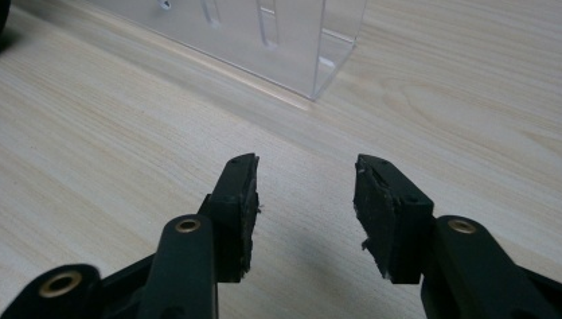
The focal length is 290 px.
camera to point (57,93) distance pls
A) 10.8 centimeters
B) 18.0 centimeters
Answer: B
Is point (323,104) less than 11 centimeters out from the lens?
A) No
B) Yes
Answer: A
How far off is point (323,104) from point (30,62)?
A) 19.8 centimeters
B) 9.8 centimeters
Answer: A
distance camera point (135,129)
A) 8.4 centimeters
B) 16.5 centimeters
C) 32.5 centimeters
Answer: B
How far off is point (156,12) from whoever took this picture?
A) 18.9 centimeters
B) 119.8 centimeters
C) 35.0 centimeters
D) 64.8 centimeters
Answer: A
What's the z-distance of point (488,205) from the camera?
A) 6.7 centimeters
B) 14.0 centimeters
C) 29.2 centimeters
Answer: B
Is point (30,62) out past 9 centimeters from the camera?
A) Yes
B) No
Answer: A
